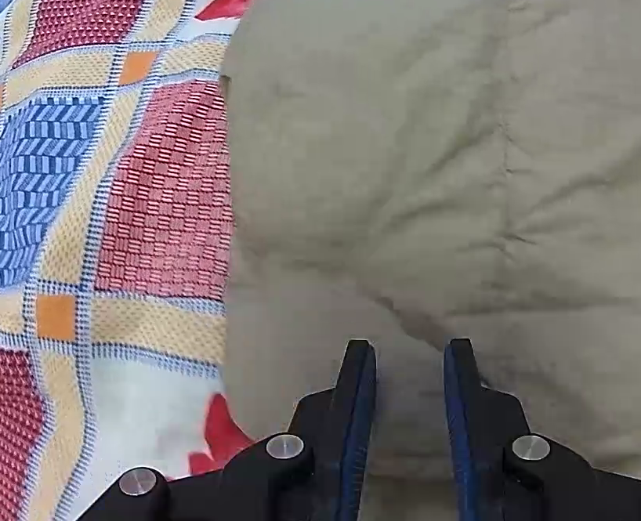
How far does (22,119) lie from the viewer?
21.9cm

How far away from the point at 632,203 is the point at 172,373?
167mm

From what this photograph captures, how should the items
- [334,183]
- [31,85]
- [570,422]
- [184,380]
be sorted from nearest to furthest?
[570,422] < [334,183] < [184,380] < [31,85]

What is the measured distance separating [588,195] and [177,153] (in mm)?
154

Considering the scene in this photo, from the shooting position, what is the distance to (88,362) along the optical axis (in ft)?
0.581

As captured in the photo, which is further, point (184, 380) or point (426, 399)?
point (184, 380)

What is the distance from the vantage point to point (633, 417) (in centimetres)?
11.3

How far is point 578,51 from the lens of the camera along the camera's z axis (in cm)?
13.7

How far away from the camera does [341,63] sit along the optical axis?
157 millimetres

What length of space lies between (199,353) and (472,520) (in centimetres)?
12.7

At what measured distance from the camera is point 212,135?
19.2 cm

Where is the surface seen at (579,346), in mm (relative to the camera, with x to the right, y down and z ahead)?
(71, 25, 119)

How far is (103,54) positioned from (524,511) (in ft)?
0.841

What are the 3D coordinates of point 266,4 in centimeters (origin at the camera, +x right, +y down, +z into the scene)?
(-2.5, -10.0, 17.3)

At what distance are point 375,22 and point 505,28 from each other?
46 mm

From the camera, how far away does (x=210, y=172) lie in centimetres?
18.8

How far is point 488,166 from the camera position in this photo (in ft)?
0.445

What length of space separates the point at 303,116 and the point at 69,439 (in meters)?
0.163

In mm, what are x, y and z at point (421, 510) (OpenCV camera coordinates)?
(26, 72, 124)

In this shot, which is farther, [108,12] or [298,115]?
[108,12]

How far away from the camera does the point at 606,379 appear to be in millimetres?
116

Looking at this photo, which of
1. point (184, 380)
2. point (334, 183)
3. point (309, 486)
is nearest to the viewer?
point (309, 486)

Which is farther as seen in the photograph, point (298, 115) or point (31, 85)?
point (31, 85)
